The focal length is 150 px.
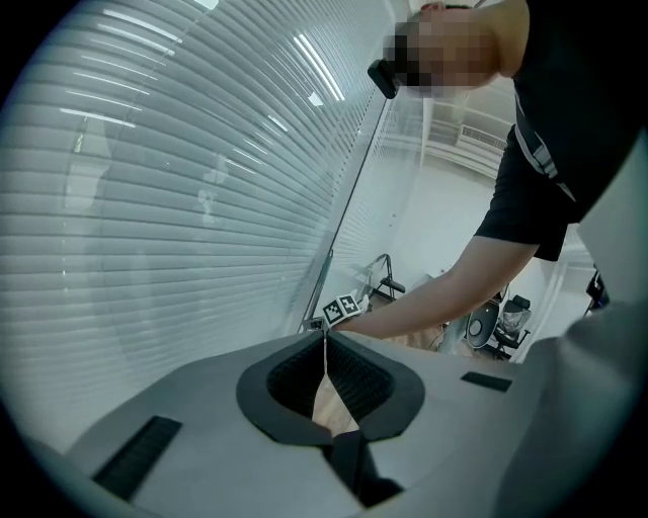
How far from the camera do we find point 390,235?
1.622m

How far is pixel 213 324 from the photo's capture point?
254 millimetres

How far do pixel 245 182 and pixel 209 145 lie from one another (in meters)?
0.078

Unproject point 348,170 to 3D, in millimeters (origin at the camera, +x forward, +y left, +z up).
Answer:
(427, -74, 269)

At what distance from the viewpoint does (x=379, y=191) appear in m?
0.717

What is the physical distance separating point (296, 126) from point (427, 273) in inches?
99.45

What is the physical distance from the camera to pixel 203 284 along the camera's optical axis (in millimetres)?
213

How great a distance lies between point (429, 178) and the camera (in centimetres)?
195.0

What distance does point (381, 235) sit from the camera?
3.854 ft

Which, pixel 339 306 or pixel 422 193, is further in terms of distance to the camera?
pixel 422 193

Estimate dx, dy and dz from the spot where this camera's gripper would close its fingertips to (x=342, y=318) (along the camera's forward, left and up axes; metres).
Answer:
(0.288, -0.042, -0.111)

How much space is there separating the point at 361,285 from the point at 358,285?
0.132 metres

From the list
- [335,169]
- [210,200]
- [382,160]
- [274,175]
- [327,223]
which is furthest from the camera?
[382,160]

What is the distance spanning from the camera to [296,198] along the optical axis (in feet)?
1.029

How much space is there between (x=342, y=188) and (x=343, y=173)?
0.046 meters

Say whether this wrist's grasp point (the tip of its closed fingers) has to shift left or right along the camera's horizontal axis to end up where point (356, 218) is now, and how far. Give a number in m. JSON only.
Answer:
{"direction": "right", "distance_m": 0.127}

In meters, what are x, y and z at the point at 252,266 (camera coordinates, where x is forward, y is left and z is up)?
(0.292, 0.145, -0.017)

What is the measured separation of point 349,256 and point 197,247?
24.76 inches

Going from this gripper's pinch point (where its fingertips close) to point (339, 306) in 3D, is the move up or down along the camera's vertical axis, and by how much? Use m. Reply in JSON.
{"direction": "down", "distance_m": 0.081}

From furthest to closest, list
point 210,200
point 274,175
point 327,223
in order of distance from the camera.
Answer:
point 327,223, point 274,175, point 210,200

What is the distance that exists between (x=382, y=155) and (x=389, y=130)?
13.0cm

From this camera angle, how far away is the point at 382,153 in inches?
22.14

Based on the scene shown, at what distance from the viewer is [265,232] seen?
0.286 meters

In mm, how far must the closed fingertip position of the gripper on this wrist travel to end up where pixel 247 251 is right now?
229

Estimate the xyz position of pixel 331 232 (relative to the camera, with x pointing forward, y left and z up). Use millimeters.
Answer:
(496, -23, 86)

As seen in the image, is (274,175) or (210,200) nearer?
(210,200)

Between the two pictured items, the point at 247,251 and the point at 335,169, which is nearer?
the point at 247,251
